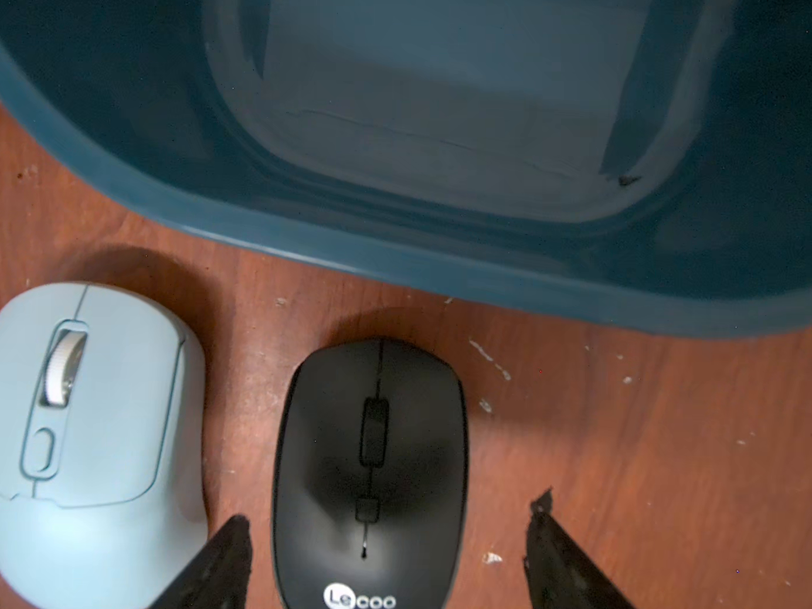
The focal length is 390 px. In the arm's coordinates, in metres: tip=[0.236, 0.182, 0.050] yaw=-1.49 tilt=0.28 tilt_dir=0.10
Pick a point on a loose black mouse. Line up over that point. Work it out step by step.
Loose black mouse: at (372, 430)
Where the gripper would land: (401, 501)
Error right in the picture ≈ -0.009 m
Error up in the picture ≈ 0.018 m
Picture right, in the arm's axes = (cos(yaw), sin(yaw)) = (cos(-1.49), sin(-1.49)) = (0.081, -0.997)
Picture up, in the arm's axes = (-sin(yaw), cos(yaw)) = (0.997, 0.081)
Move = error right × picture right + error up × picture up = -0.009 × (0.081, -0.997) + 0.018 × (0.997, 0.081) = (0.017, 0.010) m
New position = tip + move = (0.236, 0.182) + (0.017, 0.010) = (0.253, 0.192) m
Length of the move = √(0.017² + 0.010²) = 0.01972 m
Already lined up (within 0.02 m)? 0.01972 < 0.02, so yes
